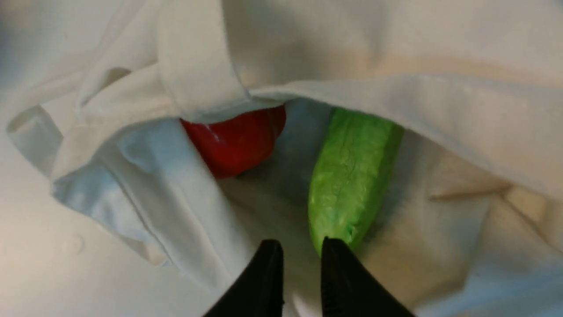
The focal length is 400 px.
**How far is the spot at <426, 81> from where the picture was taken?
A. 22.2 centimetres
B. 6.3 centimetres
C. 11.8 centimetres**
C

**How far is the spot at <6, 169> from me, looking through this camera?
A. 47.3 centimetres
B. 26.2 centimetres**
B

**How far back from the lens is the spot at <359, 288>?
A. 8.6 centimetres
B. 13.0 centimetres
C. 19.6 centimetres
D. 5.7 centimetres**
A

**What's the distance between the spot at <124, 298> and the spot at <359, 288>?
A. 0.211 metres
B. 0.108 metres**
A

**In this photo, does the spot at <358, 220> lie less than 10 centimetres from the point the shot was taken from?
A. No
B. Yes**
A

